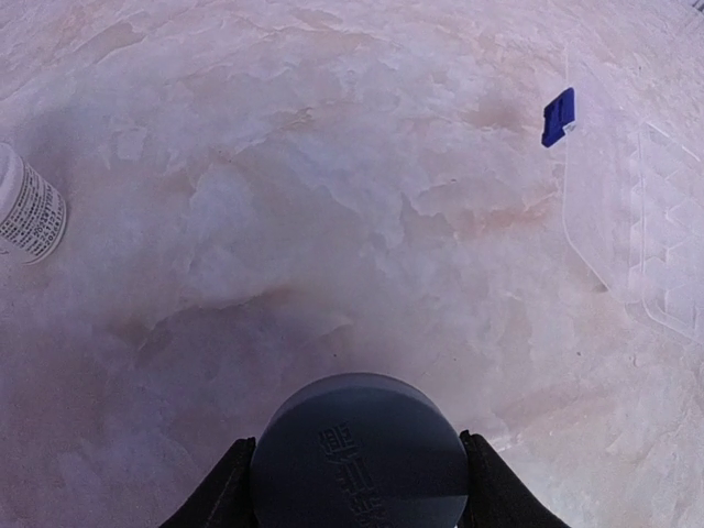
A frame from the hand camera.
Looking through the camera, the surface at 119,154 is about 13.8 cm away.
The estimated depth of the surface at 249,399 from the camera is 12.0 cm.
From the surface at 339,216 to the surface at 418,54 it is 10.3 cm.
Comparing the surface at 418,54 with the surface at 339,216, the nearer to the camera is the surface at 339,216.
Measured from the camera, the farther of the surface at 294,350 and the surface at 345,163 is the surface at 345,163.
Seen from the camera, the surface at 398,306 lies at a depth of 13.7 cm.
